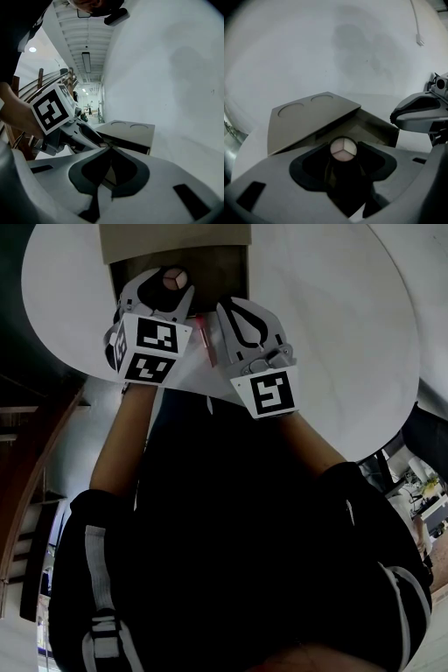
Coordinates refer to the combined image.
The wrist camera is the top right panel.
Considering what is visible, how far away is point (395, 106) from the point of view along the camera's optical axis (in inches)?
10.43

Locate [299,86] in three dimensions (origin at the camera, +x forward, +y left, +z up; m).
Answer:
(0.406, 0.250, 0.171)

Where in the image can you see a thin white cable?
[418, 35]

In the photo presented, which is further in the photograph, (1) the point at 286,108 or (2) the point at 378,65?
(2) the point at 378,65

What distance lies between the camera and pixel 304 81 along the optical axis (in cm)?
38.8

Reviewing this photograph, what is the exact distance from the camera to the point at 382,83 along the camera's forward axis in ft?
1.162

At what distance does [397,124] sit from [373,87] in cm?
38.0

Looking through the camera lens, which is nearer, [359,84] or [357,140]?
[357,140]

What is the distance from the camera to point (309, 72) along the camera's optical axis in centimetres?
36.3

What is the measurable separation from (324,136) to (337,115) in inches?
2.32

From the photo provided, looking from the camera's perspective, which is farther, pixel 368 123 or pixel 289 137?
pixel 368 123

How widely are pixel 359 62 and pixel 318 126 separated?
406mm

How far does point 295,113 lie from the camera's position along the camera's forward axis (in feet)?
0.556

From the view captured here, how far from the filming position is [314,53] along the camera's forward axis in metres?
0.305

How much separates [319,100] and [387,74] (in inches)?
18.04

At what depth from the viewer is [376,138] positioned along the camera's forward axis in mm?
138

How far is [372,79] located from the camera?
0.354 metres

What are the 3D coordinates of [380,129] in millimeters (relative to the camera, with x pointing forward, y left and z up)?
(154, -121, -50)
